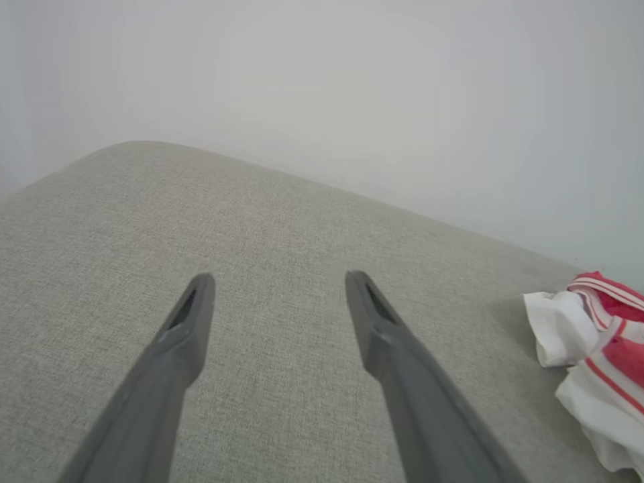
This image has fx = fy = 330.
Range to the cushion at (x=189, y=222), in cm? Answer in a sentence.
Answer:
It's 29.4 centimetres away.
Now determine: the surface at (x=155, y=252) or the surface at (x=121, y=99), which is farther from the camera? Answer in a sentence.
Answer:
My answer is the surface at (x=121, y=99).
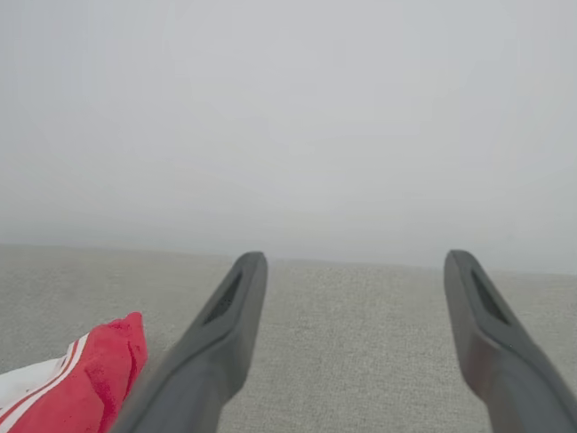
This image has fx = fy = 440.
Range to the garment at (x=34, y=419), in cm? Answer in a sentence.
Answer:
It's 27.5 centimetres away.
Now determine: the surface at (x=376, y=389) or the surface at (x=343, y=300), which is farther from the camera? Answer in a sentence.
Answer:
My answer is the surface at (x=343, y=300).
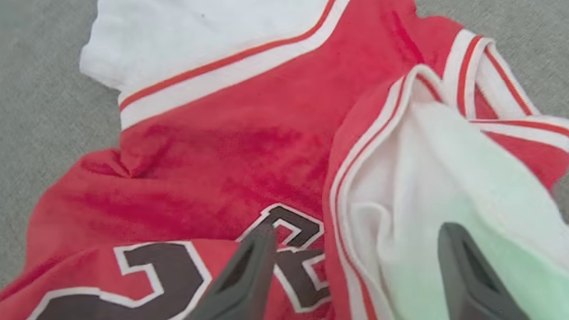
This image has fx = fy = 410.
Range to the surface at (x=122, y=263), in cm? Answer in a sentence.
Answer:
It's 15.4 centimetres away.
